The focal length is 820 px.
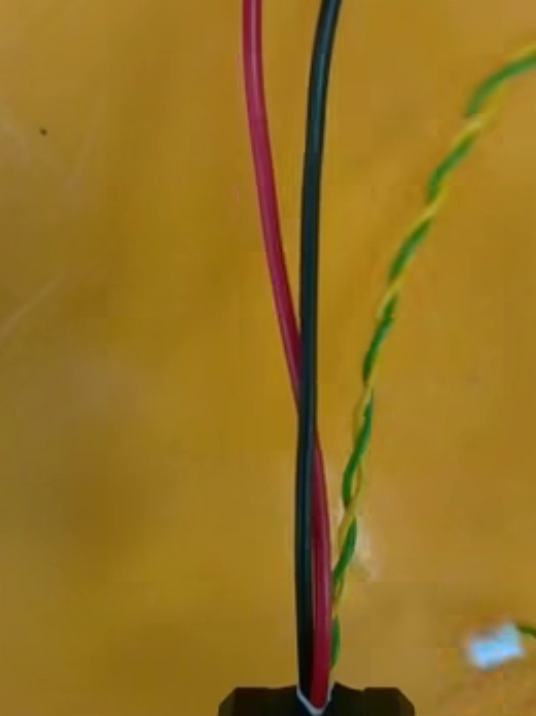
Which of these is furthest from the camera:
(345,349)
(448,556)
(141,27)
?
(448,556)

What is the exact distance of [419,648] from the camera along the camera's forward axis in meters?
0.15

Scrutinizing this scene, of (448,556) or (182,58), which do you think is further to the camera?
(448,556)

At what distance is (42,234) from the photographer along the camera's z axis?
0.354ft

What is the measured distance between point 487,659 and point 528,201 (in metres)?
0.09

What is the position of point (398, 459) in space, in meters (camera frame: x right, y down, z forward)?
(0.020, 0.016, 0.126)

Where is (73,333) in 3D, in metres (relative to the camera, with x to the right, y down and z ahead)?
(-0.027, -0.004, 0.116)

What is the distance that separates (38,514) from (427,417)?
6.4cm

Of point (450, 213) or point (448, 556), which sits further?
point (448, 556)

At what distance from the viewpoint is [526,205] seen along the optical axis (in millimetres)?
104

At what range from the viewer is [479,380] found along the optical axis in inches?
4.65

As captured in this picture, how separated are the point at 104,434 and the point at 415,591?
0.06 meters

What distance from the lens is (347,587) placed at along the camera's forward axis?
5.54 inches

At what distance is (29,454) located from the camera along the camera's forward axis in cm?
12.7

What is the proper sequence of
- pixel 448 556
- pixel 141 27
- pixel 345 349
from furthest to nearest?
pixel 448 556 > pixel 345 349 > pixel 141 27

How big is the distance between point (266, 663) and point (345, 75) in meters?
0.10

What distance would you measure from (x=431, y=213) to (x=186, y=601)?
8.0cm

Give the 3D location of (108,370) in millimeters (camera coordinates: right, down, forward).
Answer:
(-23, 2, 119)

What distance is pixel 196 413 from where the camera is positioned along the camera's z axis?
4.82 inches

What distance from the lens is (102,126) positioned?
0.10 m

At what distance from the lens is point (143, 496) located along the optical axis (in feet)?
0.43

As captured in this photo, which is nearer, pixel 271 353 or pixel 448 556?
pixel 271 353

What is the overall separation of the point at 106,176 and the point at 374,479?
0.06 m
